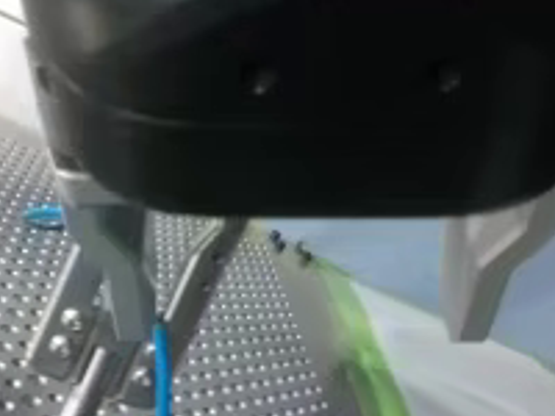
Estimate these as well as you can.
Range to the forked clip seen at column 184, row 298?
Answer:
About 7.1 in
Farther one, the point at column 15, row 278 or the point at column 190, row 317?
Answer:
The point at column 15, row 278
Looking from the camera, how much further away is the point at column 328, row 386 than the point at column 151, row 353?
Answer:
About 14.0 in
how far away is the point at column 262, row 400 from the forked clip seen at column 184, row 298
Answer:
About 12.0 in
